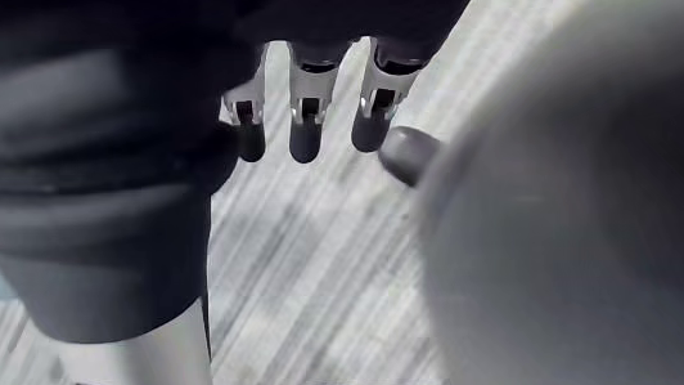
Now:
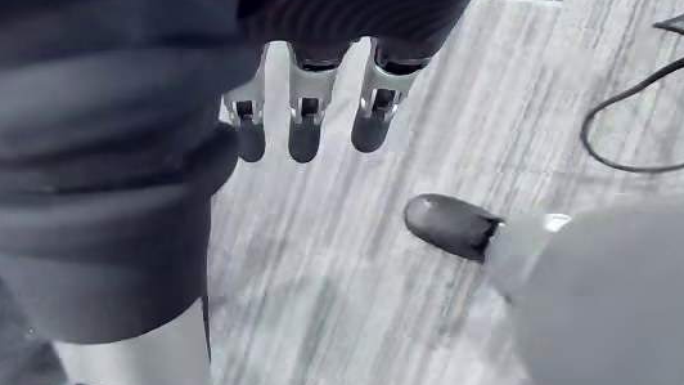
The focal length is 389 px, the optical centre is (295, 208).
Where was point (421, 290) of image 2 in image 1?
[378, 217]
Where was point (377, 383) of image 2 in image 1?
[320, 295]
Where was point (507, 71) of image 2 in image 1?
[507, 21]
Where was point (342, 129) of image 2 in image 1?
hidden
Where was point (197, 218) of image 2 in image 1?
on the gripper
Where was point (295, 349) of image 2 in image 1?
[250, 254]
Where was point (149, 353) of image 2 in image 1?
on the gripper
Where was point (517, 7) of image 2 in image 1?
out of view
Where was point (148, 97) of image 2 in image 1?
on the gripper
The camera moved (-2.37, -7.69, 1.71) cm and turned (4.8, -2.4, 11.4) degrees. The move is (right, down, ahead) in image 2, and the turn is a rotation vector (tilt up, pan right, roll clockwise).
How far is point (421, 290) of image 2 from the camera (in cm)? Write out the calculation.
Same point in image 1: (378, 217)
Lens distortion: small
Without the rotation = (378, 217) rotated by (-4.8, 2.4, -11.4) degrees = (399, 231)
Parallax in y = 231 − 290 = -59 px
Pixels from centre = 231 − 208 = 23 px
Depth = (focal length × move down − pixels from centre × move ahead) ÷ parallax = (389 × (-7.69) − 23 × 1.71) ÷ (-59) = (-2991.41 − 39.33) ÷ (-59) = -3030.74 ÷ (-59) = 51.4 cm
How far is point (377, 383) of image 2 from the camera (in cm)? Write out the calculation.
Same point in image 1: (320, 295)
Lens distortion: small
Without the rotation = (320, 295) rotated by (-4.8, 2.4, -11.4) degrees = (358, 322)
Parallax in y = 322 − 383 = -61 px
Pixels from centre = 322 − 208 = 114 px
Depth = (focal length × move down − pixels from centre × move ahead) ÷ parallax = (389 × (-7.69) − 114 × 1.71) ÷ (-61) = (-2991.41 − 194.94) ÷ (-61) = -3186.35 ÷ (-61) = 52.2 cm
